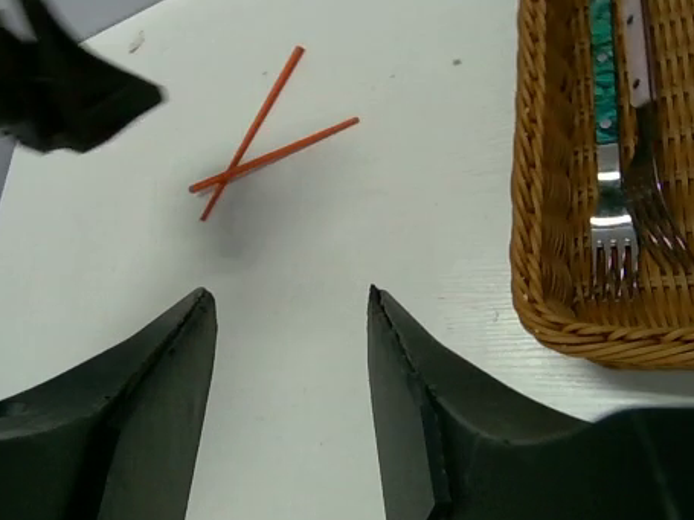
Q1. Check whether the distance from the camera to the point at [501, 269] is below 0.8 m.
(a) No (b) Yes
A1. (b) Yes

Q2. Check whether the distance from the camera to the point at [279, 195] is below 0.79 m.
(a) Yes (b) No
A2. (a) Yes

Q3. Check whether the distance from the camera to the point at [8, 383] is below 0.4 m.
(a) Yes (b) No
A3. (b) No

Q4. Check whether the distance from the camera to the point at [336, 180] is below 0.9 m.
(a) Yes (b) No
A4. (a) Yes

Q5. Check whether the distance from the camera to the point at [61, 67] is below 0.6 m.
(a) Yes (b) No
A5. (a) Yes

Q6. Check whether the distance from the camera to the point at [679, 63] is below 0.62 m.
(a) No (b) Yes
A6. (b) Yes

